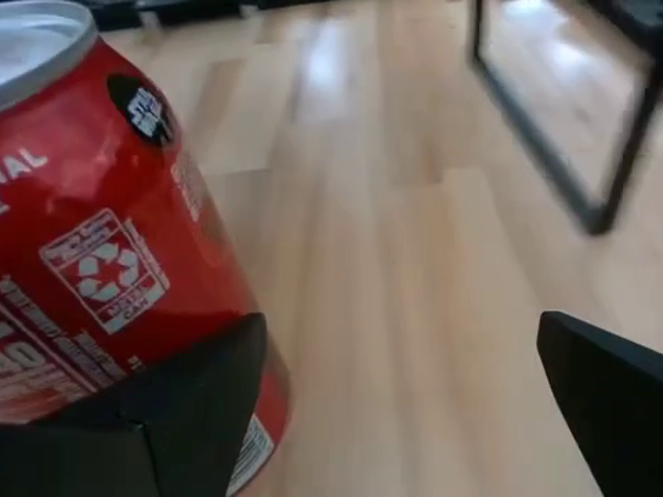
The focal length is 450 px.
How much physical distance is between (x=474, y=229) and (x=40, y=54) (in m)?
0.175

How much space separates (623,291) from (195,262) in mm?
162

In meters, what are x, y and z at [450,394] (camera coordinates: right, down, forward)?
(0.041, 0.050, 0.148)

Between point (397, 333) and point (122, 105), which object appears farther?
point (397, 333)

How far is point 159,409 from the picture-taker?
64 millimetres

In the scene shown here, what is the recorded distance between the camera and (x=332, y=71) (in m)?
0.357

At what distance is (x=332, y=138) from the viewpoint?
281 mm

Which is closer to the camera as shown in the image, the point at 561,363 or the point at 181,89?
the point at 561,363

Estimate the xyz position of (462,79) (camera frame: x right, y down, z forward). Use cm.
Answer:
(9.6, -12.4, 31.9)

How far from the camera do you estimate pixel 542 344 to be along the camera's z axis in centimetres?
10.2

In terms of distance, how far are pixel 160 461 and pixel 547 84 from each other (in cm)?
31.7

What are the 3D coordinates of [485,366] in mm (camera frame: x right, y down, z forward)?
(55, 42, 154)

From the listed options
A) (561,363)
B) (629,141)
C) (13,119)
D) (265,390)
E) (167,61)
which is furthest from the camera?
(167,61)

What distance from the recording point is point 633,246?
18.2 cm

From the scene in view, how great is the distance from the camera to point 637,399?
0.226 feet

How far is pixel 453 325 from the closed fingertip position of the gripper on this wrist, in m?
0.068

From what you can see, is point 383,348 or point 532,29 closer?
point 383,348

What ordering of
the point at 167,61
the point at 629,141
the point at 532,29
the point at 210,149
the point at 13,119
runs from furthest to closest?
the point at 167,61 → the point at 532,29 → the point at 210,149 → the point at 629,141 → the point at 13,119

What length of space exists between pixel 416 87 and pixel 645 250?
19.6 centimetres

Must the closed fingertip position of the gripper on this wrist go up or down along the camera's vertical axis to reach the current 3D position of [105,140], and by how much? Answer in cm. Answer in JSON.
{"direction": "up", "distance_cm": 3.7}

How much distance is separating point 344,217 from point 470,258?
66 millimetres

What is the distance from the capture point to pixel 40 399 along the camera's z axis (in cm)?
8.9

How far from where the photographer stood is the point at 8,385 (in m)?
0.084

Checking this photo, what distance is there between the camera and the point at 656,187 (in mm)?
205

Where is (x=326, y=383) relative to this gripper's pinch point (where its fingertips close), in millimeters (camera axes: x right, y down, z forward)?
(-20, 29, 51)

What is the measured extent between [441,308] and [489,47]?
269 mm

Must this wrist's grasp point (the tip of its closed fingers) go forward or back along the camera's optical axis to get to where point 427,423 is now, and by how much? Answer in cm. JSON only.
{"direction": "forward", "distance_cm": 3.5}
